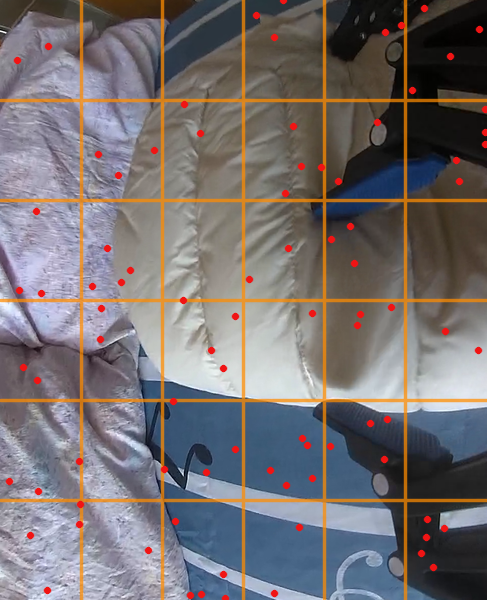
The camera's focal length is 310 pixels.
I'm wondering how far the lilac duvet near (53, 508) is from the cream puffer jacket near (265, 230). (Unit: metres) 0.351
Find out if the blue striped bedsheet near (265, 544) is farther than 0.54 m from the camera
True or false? False.
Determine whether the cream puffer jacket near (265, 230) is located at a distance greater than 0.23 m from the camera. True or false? False.
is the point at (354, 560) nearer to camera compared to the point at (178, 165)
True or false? False.
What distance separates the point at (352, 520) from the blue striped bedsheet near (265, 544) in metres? 0.102
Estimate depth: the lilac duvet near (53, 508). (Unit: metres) 0.234
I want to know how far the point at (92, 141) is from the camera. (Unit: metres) 0.309
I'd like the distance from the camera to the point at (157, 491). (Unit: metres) 0.323
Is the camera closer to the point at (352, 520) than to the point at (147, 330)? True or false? False.
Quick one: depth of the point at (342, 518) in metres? 0.199
